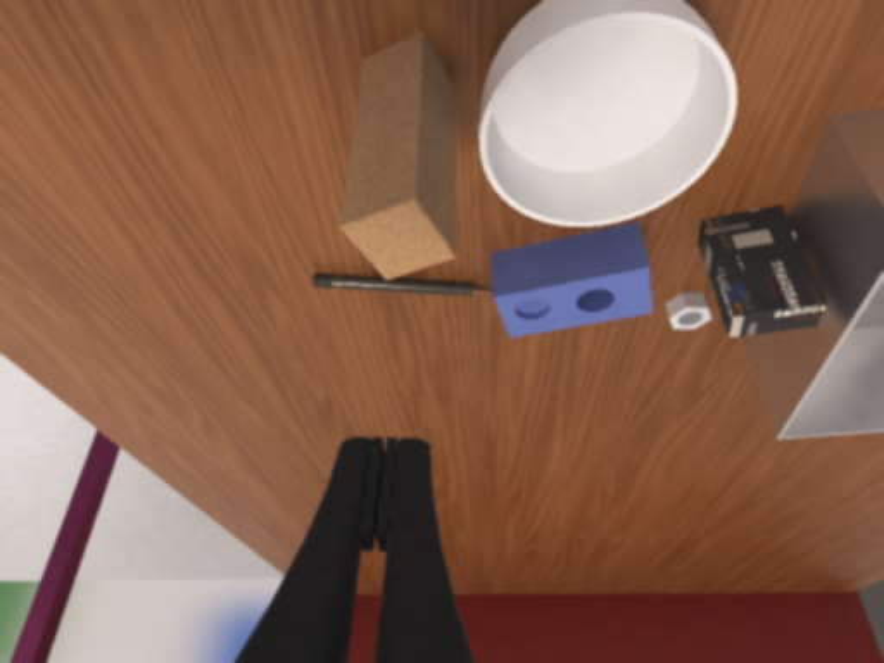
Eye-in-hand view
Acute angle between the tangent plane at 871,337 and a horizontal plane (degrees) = 89
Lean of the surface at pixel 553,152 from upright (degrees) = 90
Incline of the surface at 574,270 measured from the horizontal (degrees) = 90
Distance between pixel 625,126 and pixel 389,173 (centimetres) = 14.2
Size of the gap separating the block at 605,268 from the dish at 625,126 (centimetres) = 4.8
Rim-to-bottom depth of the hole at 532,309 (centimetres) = 0.5
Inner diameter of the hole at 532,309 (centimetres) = 2.2
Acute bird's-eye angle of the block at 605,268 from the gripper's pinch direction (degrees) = 18
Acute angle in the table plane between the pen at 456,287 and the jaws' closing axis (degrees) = 5
